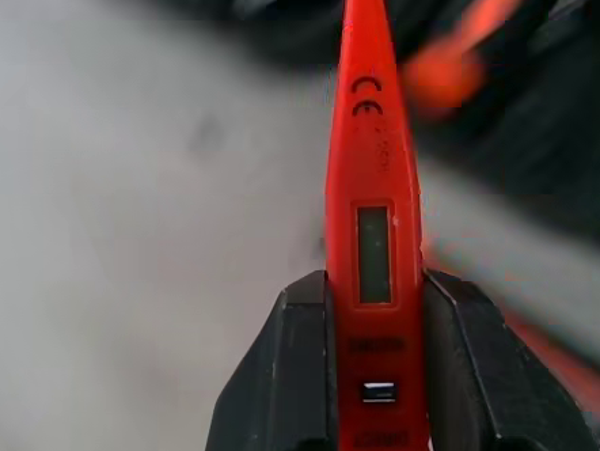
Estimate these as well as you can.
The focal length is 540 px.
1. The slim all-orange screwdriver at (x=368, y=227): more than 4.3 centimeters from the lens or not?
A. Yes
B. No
A
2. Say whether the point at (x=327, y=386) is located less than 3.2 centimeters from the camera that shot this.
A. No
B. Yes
A
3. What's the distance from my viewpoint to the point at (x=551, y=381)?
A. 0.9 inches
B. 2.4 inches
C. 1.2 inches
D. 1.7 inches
B
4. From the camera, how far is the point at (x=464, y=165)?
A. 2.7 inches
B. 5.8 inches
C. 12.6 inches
B
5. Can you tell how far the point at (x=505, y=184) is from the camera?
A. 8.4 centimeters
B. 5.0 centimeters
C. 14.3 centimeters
C
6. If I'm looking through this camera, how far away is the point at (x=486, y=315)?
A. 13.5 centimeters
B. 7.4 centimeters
B
